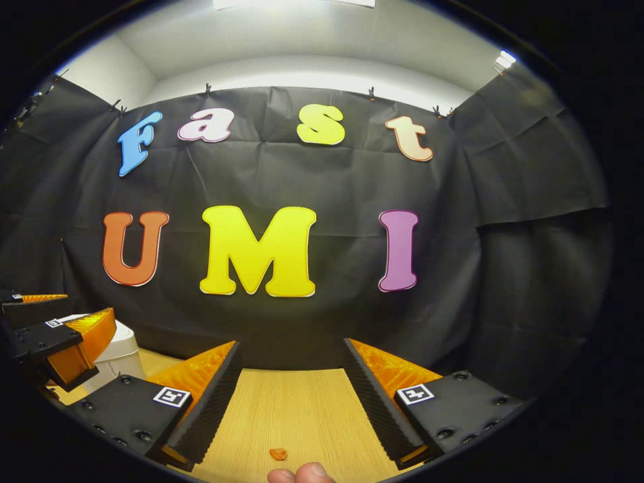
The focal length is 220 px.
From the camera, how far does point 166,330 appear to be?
0.532 metres

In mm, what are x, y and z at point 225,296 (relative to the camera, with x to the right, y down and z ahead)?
(-297, 192, 595)

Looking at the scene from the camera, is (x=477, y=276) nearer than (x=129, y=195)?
No

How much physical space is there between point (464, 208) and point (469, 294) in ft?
1.422

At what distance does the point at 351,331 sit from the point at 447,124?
1.392m

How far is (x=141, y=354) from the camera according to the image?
0.486 meters

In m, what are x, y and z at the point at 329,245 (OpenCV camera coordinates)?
(0.023, 0.015, 0.673)

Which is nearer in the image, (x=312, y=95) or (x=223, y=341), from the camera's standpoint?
(x=223, y=341)

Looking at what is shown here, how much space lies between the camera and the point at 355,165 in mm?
766

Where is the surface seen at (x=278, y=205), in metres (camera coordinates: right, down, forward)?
(-0.139, -0.132, 0.672)

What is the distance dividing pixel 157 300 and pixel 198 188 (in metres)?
0.465

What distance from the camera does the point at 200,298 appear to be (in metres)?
0.578

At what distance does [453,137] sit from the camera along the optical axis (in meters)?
0.950

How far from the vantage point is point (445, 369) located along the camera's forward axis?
0.721 metres

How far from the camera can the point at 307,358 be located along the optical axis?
64.0cm

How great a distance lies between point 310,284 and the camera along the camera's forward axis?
64.4 centimetres

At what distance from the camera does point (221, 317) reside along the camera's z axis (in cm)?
58.7

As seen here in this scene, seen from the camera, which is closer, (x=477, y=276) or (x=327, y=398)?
(x=327, y=398)

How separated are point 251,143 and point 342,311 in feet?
2.479

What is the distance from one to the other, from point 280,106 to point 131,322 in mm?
1172

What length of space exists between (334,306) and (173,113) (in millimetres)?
1142
